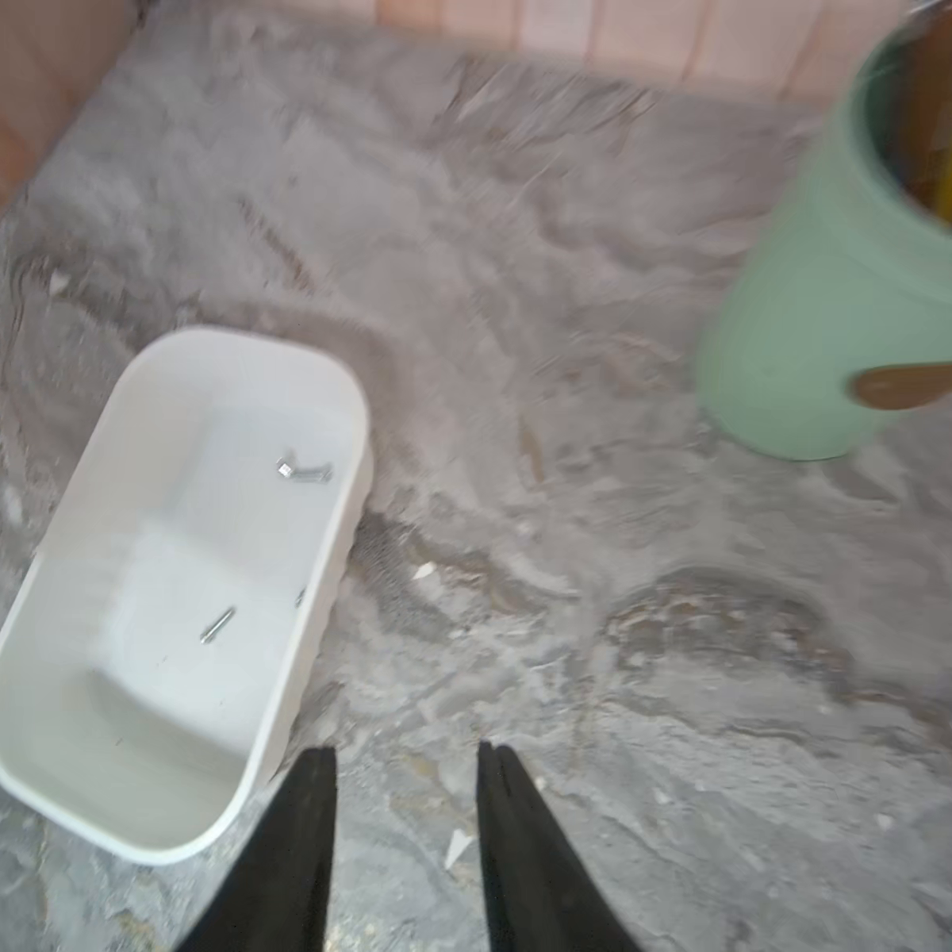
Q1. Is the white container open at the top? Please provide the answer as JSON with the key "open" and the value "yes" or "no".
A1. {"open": "yes"}

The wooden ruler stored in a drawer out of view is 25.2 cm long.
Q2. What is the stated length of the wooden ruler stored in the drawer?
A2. The wooden ruler is 25.2 cm long.

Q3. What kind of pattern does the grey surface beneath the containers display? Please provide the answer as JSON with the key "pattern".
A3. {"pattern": "marbled"}

Q4. If the end effector travels 20 cm straight along where it's pointed, does it stop short of the box @ <174, 850>? Reply YES or NO.
A4. NO.

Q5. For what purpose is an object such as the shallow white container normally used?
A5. Holding small items

